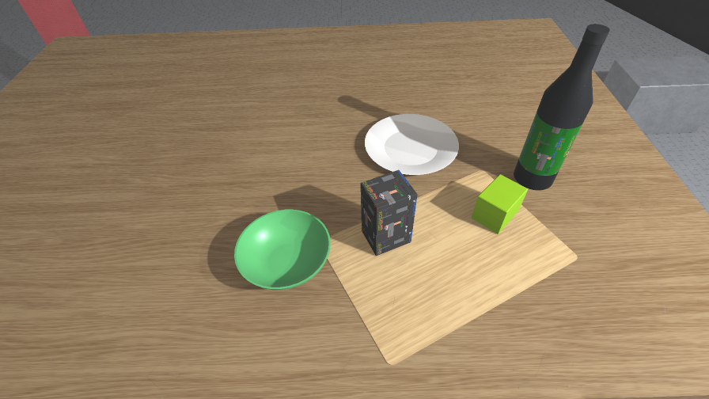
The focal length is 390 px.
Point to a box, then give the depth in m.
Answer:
(388, 211), 0.595 m

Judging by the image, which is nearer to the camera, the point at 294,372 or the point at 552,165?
the point at 294,372

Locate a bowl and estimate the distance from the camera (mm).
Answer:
[282,249], 683 mm

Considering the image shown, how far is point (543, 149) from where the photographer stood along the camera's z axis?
2.278 feet

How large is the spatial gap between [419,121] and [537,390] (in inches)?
22.84

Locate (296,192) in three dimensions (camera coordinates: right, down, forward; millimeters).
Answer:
(-116, -13, 779)

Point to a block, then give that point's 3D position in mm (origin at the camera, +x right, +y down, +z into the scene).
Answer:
(498, 203), at (244, 7, 661)

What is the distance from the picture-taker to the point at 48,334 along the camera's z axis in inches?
23.56

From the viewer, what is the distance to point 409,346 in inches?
22.39

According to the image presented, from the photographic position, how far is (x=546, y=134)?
67.4cm

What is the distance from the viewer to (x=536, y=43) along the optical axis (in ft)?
3.755

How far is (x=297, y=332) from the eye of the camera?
1.932ft

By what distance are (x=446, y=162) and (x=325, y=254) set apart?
0.328 m

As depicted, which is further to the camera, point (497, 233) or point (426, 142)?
point (426, 142)

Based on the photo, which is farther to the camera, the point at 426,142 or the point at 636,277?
the point at 426,142

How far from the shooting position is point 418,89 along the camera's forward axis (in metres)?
1.008

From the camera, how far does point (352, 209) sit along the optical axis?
74.6cm

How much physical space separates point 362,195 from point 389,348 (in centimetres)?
23.5

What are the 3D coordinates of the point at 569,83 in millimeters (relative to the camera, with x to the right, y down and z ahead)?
(336, -182, 614)

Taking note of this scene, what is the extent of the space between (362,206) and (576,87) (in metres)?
0.382

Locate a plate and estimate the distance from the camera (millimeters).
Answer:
(411, 144), 859 millimeters
